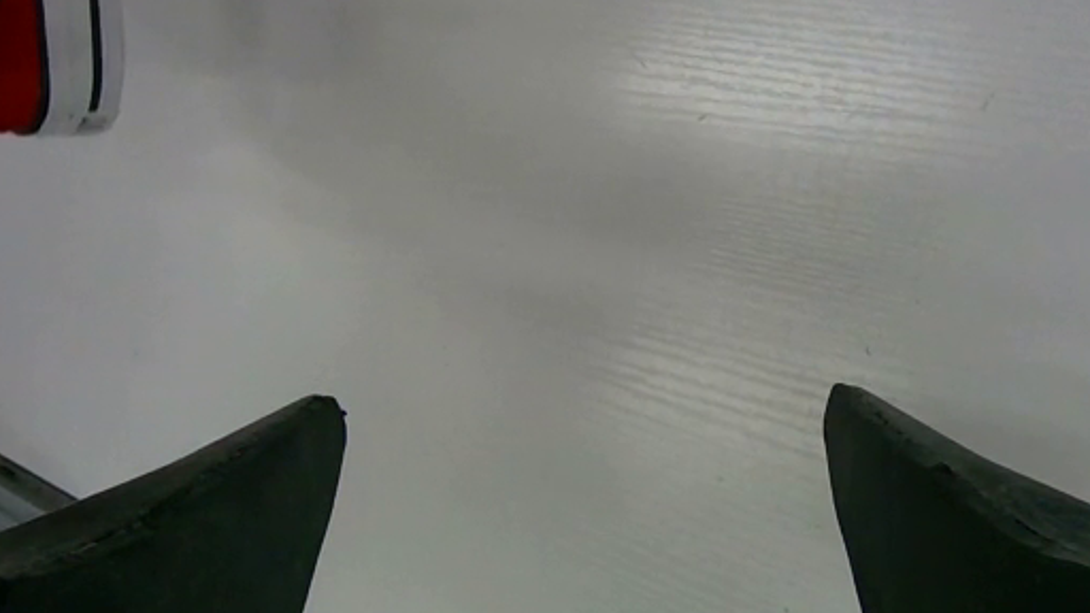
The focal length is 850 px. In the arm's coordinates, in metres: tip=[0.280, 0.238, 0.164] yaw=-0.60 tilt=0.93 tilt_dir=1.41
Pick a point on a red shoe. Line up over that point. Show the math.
Red shoe: at (26, 60)
Going straight down, the gripper lands at: (809, 337)
Error right in the image ≈ -0.227 m
Error up in the image ≈ 0.093 m
Image right, in the arm's axes = (cos(yaw), sin(yaw)) = (cos(-0.60), sin(-0.60)) = (0.825, -0.565)
Image up, in the arm's axes = (-sin(yaw), cos(yaw)) = (0.565, 0.825)
Move = error right × image right + error up × image up = -0.227 × (0.825, -0.565) + 0.093 × (0.565, 0.825) = (-0.135, 0.205) m
Target = tip + move = (0.280, 0.238) + (-0.135, 0.205) = (0.145, 0.443) m
Length of the move = √((-0.135)² + 0.205²) = 0.245 m
Lined up before the move (within 0.02 m)? 0.245 ≥ 0.02, so no
